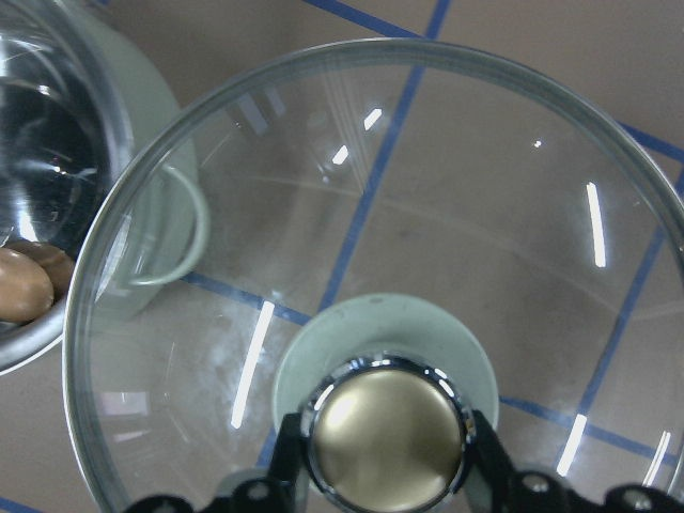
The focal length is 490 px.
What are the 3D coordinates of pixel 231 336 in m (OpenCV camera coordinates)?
(-0.089, 0.063, 0.375)

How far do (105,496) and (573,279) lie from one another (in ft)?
1.178

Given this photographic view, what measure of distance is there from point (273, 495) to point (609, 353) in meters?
0.390

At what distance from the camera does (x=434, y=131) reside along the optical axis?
36.6cm

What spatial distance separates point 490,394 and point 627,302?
0.998 feet

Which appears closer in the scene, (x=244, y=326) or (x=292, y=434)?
(x=292, y=434)

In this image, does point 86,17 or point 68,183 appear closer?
point 86,17

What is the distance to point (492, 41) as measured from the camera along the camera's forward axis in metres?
0.388

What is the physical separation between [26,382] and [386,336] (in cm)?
37.5

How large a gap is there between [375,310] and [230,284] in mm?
246

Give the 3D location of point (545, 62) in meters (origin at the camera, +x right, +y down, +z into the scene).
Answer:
(0.156, -0.151, 0.391)

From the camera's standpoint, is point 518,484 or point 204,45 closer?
point 518,484

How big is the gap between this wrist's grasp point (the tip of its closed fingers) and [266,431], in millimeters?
230

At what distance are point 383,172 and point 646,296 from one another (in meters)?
0.238

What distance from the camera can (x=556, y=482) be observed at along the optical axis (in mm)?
110

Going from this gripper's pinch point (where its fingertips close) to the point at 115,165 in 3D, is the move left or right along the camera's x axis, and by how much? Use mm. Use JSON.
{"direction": "left", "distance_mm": 135}

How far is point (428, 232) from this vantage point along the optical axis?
396mm

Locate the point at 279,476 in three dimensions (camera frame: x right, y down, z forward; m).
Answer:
(-0.017, 0.054, 0.119)

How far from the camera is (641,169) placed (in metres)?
0.190

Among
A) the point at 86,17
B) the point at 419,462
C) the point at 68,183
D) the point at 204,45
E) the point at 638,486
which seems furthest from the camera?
the point at 204,45

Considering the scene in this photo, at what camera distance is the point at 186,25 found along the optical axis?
37.8 centimetres

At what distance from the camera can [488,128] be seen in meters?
0.369

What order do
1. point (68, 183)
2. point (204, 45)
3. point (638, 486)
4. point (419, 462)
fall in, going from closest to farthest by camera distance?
point (638, 486)
point (419, 462)
point (68, 183)
point (204, 45)

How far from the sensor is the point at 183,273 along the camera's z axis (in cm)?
32.3

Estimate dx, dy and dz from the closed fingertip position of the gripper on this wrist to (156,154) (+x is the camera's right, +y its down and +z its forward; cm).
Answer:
(-8.4, -9.8, 2.9)

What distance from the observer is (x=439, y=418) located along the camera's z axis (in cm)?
13.5

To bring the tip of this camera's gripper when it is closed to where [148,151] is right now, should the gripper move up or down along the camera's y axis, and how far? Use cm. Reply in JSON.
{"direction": "up", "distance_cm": 9.9}
